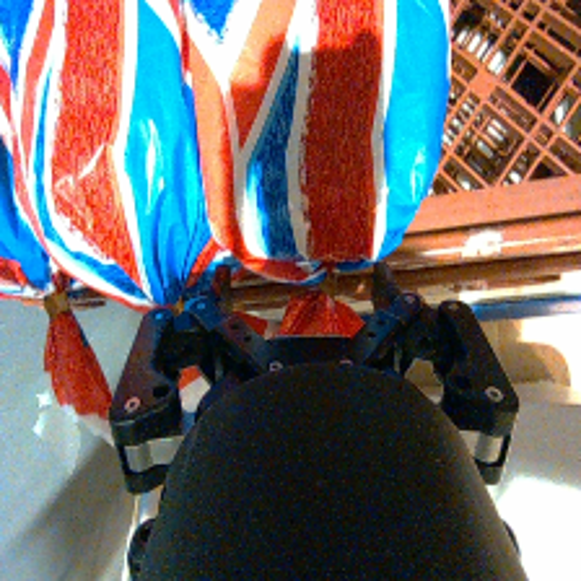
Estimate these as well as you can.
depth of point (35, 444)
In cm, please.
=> I'd estimate 39.5 cm.
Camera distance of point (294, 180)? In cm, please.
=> It's about 12.7 cm away.
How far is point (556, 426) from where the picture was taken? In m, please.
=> 0.195 m or so.
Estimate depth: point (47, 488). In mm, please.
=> It's 427 mm away.
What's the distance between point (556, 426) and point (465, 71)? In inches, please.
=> Around 6.7 in.
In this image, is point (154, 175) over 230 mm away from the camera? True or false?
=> False.
